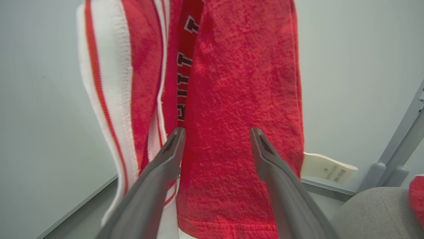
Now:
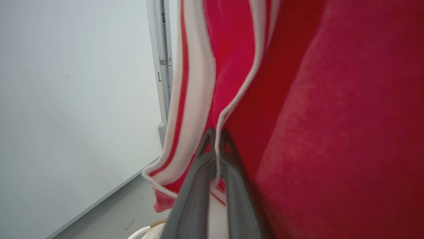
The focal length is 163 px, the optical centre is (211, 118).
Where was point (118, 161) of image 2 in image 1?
[96, 162]
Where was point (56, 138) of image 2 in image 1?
[29, 140]
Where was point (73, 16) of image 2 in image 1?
[41, 17]
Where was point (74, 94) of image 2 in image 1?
[45, 94]
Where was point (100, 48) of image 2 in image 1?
[70, 48]
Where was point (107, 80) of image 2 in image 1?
[79, 79]
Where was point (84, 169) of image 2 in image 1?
[61, 171]
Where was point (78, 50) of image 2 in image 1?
[47, 50]
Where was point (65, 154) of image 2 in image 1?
[39, 156]
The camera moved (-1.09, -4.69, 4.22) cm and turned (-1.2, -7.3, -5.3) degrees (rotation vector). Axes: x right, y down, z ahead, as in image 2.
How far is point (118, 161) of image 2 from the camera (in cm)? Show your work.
Match in image 1: (96, 162)
Lens distortion: small
Without the rotation = (96, 162) rotated by (1.2, 7.3, 5.3) degrees = (122, 146)
Shift in y = 146 - 161 = -15 px
Pixels from centre = 146 - 118 = 28 px
Depth = (focal length * move down - pixels from centre * move ahead) / shift = (163 * (-4.69) - 28 * 4.22) / (-15) = (-764.47 - 118.16) / (-15) = -882.63 / (-15) = 58.8 cm
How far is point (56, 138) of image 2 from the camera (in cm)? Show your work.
Match in image 1: (29, 140)
Lens distortion: too large to triangulate
Depth ≈ 41.2 cm
